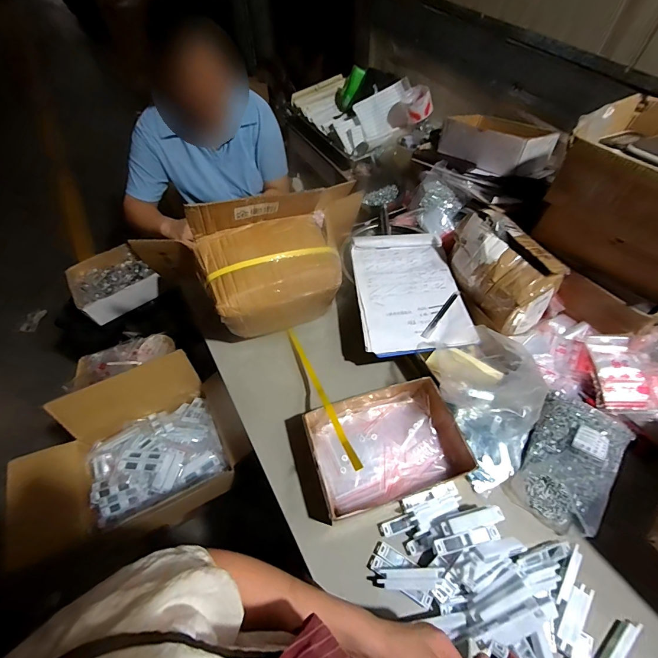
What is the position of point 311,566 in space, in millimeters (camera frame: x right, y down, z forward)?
(-27, 368, 516)

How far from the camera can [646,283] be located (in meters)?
0.618

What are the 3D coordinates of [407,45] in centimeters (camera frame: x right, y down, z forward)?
(26.9, -96.7, 116.5)

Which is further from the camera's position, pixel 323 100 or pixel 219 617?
pixel 323 100

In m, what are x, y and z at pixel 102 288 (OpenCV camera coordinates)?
(-0.721, -0.128, 1.082)

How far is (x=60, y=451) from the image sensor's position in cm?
72.7

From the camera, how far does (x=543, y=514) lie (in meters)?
0.550

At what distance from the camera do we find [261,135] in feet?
3.271

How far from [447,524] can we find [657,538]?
280 mm

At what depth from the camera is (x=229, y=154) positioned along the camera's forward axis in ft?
3.289

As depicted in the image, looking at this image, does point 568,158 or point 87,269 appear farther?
point 87,269

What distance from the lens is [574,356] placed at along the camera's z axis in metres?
0.676

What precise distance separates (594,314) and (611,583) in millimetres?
481

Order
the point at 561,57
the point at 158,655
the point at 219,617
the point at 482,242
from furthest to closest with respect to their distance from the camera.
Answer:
1. the point at 561,57
2. the point at 482,242
3. the point at 219,617
4. the point at 158,655

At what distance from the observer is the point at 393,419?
2.011 feet

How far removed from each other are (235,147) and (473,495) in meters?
1.049

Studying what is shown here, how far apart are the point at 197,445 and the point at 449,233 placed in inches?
30.79

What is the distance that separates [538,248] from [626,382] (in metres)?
0.296

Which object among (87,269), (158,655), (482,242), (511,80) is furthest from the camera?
(87,269)

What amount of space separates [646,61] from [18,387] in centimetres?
238.4

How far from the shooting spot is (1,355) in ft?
5.409

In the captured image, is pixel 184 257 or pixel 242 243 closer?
pixel 242 243

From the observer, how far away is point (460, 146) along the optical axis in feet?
2.943
